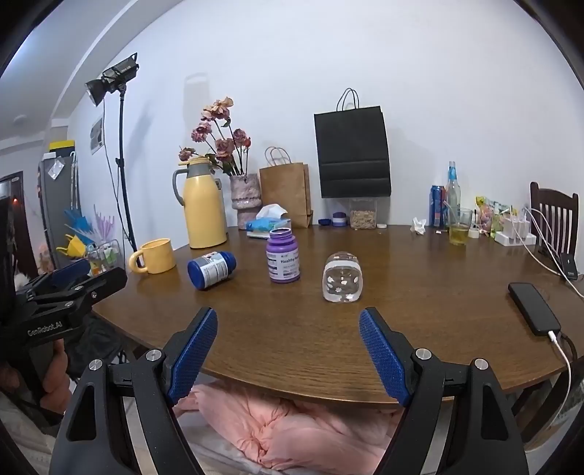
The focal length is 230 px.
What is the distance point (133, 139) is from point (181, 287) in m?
1.428

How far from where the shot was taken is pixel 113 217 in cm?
150.0

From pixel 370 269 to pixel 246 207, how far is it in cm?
62.2

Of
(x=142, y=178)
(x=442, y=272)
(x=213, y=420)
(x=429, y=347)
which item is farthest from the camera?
(x=142, y=178)

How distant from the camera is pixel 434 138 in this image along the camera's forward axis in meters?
0.672

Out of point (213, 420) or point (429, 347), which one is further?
point (213, 420)

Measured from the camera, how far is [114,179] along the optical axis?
53.91 inches

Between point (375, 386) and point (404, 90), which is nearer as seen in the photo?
point (375, 386)

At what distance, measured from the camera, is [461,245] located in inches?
20.81

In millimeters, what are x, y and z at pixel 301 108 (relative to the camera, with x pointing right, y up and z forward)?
(53, 586, 815)

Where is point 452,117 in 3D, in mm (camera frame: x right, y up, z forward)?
(658, 521, 606)

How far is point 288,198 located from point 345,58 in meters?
0.680

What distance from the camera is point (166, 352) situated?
0.073m

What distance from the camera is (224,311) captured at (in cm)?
35.2

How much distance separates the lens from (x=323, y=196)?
794 millimetres

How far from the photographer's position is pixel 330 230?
82.4 cm

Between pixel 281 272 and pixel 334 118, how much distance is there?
59.4 cm
